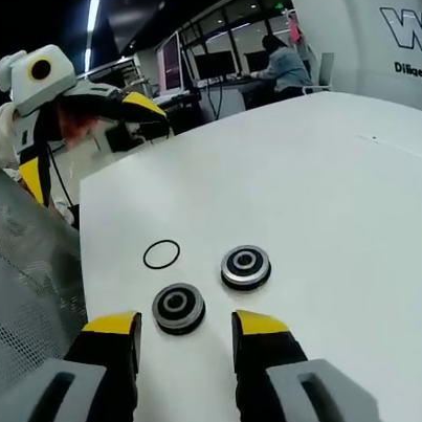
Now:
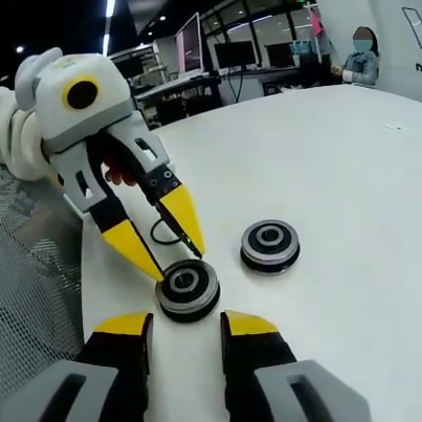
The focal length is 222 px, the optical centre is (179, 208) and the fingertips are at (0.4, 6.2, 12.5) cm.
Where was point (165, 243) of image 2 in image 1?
[157, 268]
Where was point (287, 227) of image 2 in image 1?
[259, 251]
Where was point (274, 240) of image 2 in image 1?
[248, 264]
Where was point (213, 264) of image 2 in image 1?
[198, 287]
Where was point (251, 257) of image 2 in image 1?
[230, 279]
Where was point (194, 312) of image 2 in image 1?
[184, 327]
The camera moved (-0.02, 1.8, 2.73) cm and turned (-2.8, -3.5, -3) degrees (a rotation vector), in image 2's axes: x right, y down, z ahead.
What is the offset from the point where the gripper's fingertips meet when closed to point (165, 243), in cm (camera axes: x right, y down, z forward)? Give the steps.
Same point in image 1: (157, 268)
Lens distortion: too large to triangulate
Estimated depth ≈ 19.8 cm
Right of the camera = (x - centre x) · depth / focal length = (165 - 179) · 19.8 / 222 = -1.2 cm
Down from the camera = (y - centre y) · depth / focal length = (243 - 208) · 19.8 / 222 = 3.1 cm
From the fingertips = (right, down, depth) - fingertips = (-1.2, 3.1, 19.8) - (0.4, 6.2, 12.5) = (-1.6, -3.1, 7.3) cm
Between the fingers? no
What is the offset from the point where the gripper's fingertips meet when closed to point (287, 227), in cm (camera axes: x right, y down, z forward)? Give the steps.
Same point in image 1: (259, 251)
Lens distortion: too large to triangulate
Estimated depth ≈ 14.6 cm
Right of the camera ≈ 7.8 cm
Down from the camera ≈ 1.4 cm
From the fingertips = (right, down, depth) - fingertips = (7.8, 1.4, 14.6) - (0.4, 6.2, 12.5) = (7.4, -4.8, 2.1) cm
Between the fingers? no
